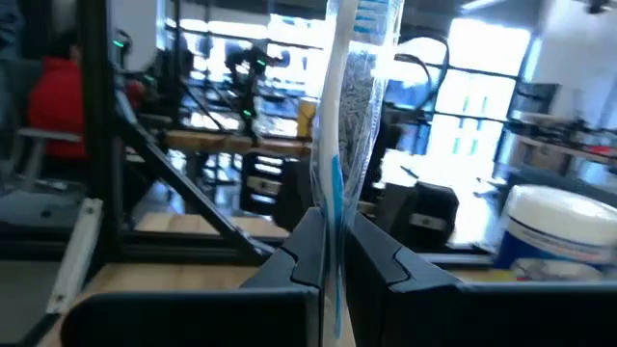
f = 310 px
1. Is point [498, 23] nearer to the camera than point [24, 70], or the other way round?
Point [24, 70].
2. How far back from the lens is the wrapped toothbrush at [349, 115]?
~0.10 m.
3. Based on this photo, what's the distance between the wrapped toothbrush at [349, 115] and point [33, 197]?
~2.33 m.
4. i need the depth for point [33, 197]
~1.79 m.
